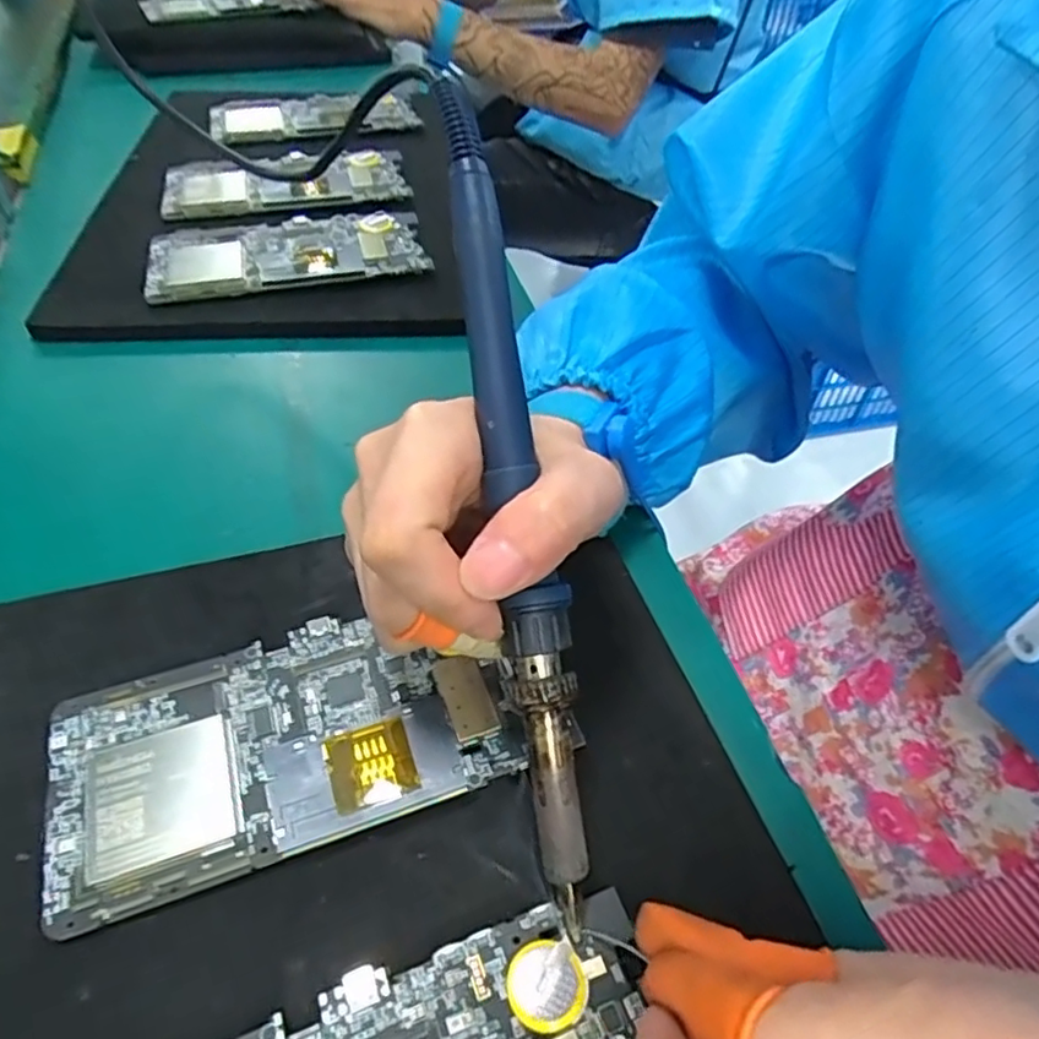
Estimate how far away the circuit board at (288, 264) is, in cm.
42.1
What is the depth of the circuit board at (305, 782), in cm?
22.8
